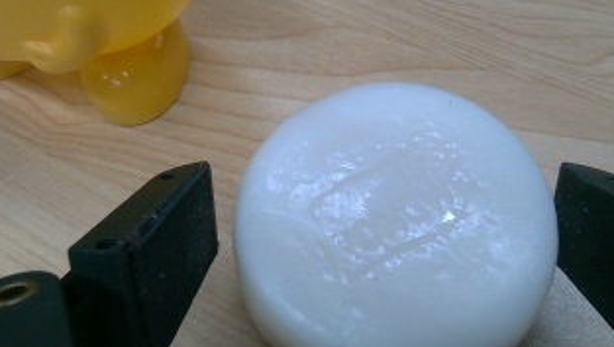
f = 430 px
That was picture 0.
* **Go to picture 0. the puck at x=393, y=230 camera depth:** 79 millimeters
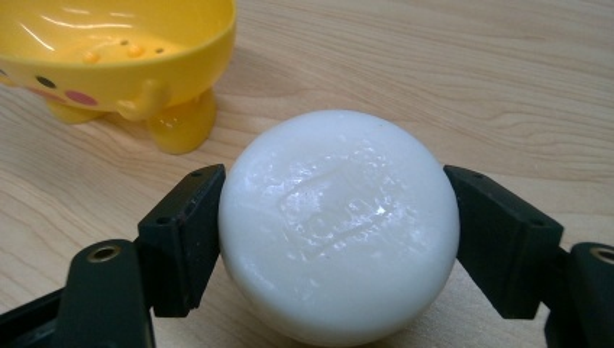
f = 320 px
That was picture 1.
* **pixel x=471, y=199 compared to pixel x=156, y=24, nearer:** Pixel x=471, y=199
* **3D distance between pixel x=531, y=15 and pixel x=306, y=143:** 212 millimeters
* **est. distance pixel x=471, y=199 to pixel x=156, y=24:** 158 millimeters
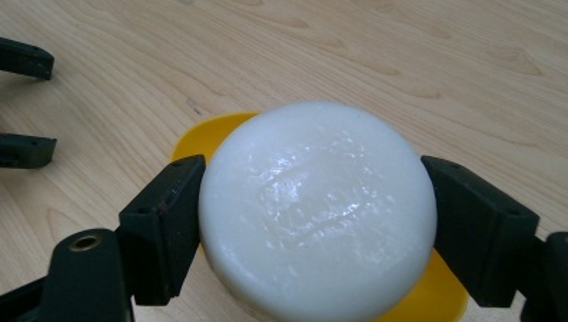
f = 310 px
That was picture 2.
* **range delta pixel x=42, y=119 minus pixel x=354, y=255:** 151 millimeters
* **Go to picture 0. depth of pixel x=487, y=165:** 84 millimeters
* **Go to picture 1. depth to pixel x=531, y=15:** 203 millimeters
